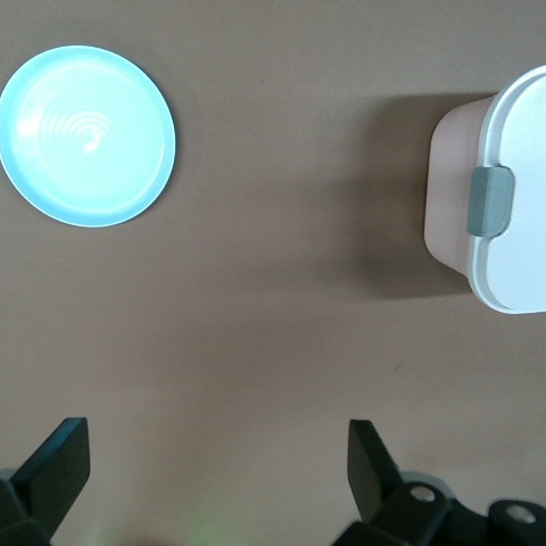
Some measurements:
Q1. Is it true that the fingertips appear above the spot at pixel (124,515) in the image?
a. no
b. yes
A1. b

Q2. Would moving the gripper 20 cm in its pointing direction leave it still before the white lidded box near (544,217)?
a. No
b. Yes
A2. b

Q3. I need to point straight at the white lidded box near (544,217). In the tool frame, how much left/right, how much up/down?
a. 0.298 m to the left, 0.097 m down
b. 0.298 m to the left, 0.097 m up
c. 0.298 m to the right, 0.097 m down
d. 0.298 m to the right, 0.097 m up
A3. d

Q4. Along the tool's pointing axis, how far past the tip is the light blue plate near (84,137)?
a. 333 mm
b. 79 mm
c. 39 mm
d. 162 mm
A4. a

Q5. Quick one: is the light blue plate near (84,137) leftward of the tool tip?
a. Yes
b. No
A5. a

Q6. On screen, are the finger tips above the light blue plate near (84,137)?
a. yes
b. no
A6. b

